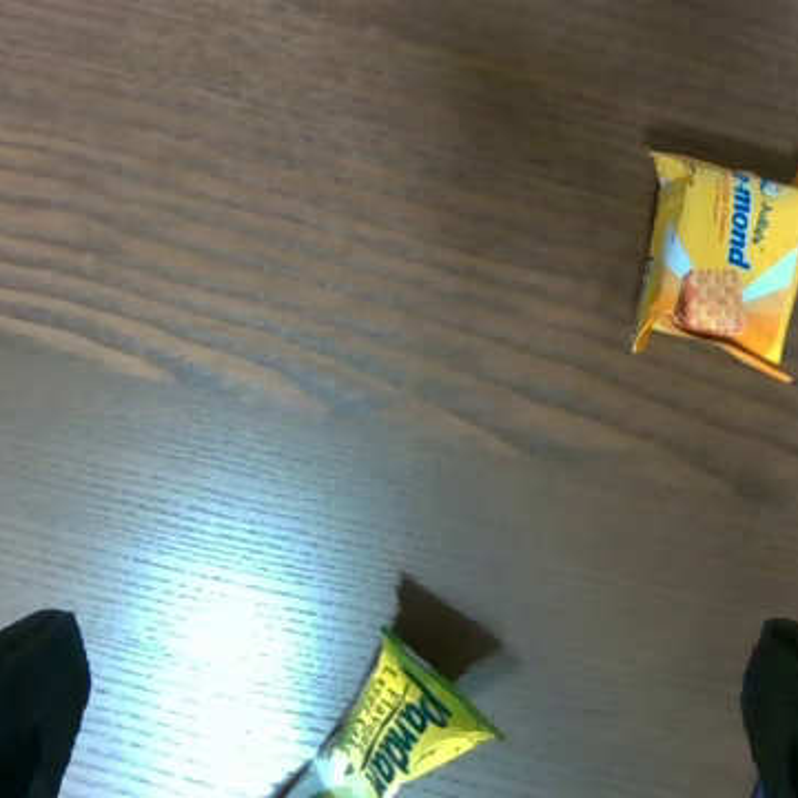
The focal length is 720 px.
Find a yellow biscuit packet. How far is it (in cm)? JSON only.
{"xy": [732, 224], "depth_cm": 24.3}
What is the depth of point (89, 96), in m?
0.262
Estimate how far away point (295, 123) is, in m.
0.264
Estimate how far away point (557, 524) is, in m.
0.280
